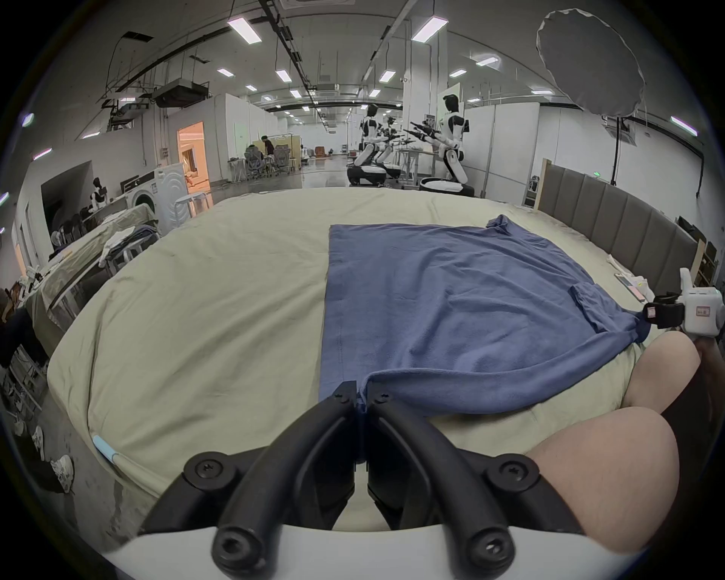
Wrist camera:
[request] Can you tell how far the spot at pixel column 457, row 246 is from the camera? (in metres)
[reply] Roughly 0.415 m from the viewpoint.
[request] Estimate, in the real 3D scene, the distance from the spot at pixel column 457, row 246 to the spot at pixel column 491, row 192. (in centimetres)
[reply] Approximately 357.1 cm.
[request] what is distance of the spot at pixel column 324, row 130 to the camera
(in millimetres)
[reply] I'd say 6165 mm.
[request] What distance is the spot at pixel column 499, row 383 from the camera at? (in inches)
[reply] The camera is 5.7 in from the spot at pixel column 499, row 383.
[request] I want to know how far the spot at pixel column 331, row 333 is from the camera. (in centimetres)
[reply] 22.9 cm.
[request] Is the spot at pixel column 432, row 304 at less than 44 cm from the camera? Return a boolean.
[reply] True
